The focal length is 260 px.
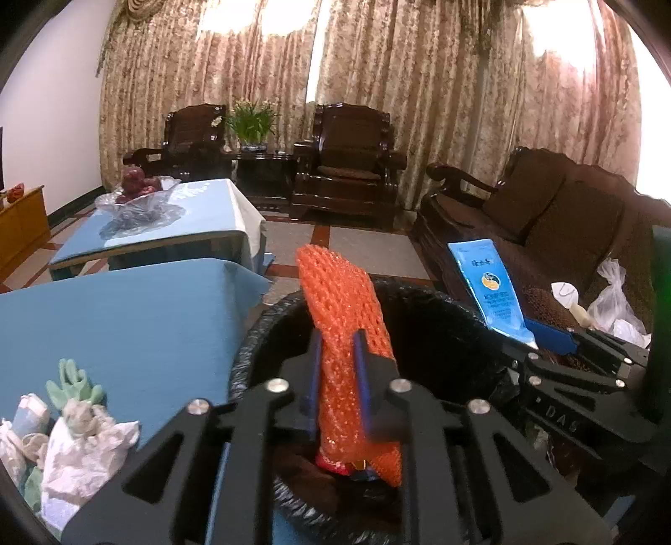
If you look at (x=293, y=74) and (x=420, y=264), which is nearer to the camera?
(x=420, y=264)

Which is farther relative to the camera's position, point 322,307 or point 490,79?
point 490,79

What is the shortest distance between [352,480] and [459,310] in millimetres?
298

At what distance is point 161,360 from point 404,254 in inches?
62.28

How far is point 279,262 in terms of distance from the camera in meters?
1.402

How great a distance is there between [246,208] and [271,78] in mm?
1981

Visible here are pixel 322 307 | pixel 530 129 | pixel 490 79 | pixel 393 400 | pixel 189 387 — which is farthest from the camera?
pixel 490 79

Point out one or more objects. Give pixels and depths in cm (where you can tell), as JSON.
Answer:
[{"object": "upright orange foam net", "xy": [339, 305]}, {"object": "black-lined bin", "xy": [251, 335], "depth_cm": 24.9}]

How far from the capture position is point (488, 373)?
28.4cm

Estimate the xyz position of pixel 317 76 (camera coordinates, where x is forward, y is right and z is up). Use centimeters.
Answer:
(196.2, -19.4, 194.4)

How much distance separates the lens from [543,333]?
14.7cm

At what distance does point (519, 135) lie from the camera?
4.883 ft

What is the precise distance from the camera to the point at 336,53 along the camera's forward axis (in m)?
1.826

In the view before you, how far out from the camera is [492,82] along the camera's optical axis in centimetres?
177.3

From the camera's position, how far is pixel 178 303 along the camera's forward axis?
31.6 cm

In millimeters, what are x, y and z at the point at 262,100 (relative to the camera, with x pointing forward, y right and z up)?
(2063, -748, 1738)

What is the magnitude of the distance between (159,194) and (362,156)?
6.542ft

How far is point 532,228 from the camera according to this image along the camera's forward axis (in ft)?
3.791
